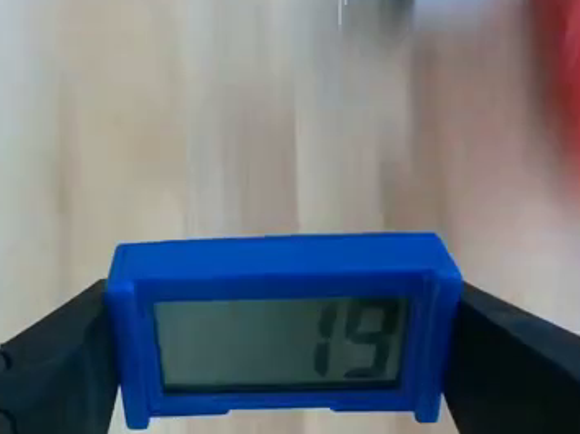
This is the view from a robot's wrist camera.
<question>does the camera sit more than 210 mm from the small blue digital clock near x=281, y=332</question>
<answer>Nope.</answer>
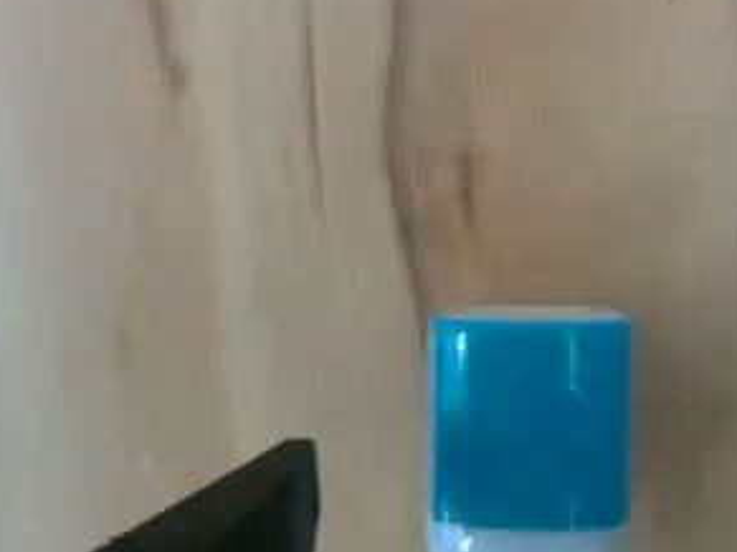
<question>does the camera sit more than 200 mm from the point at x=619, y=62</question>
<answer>Nope.</answer>
